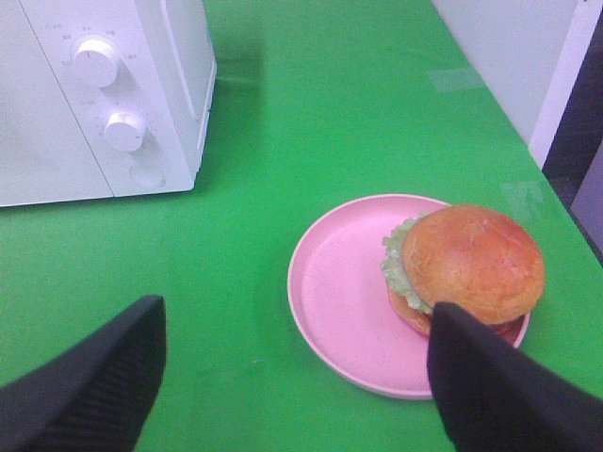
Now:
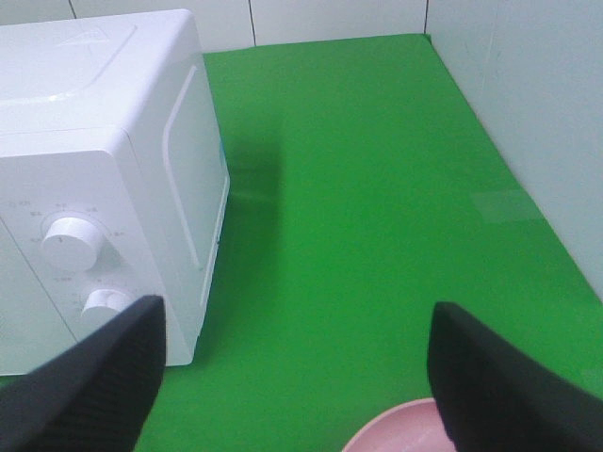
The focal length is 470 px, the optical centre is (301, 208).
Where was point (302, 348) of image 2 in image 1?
[282, 181]
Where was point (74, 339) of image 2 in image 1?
[97, 164]
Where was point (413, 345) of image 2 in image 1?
[371, 175]
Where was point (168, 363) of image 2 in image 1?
[173, 190]
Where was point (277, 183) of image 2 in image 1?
[259, 69]
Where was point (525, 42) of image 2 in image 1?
out of view
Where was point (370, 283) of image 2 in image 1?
[338, 137]
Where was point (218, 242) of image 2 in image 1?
[209, 110]
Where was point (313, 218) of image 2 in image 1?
[290, 94]
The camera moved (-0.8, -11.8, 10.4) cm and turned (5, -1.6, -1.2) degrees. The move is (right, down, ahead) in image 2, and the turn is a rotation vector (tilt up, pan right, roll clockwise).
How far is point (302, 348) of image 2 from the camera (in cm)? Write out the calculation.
In image 1: (282, 181)
Lens distortion: small
Corrected for the turn = (282, 181) rotated by (-5, 1.6, 1.2) degrees = (295, 222)
Parallax in y = 222 - 348 = -126 px
Pixels from centre = 222 - 208 = 14 px
Depth = (focal length * move down - pixels from centre * move ahead) / parallax = (470 * (-11.8) - 14 * 10.4) / (-126) = (-5546 - 145.6) / (-126) = -5691.6 / (-126) = 45.2 cm
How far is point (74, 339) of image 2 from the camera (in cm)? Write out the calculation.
In image 1: (97, 164)
Lens distortion: small
Corrected for the turn = (97, 164) rotated by (-5, 1.6, 1.2) degrees = (114, 201)
Parallax in y = 201 - 339 = -138 px
Pixels from centre = 201 - 208 = -7 px
Depth = (focal length * move down - pixels from centre * move ahead) / parallax = (470 * (-11.8) - (-7) * 10.4) / (-138) = (-5546 - (-72.8)) / (-138) = -5473.2 / (-138) = 39.7 cm
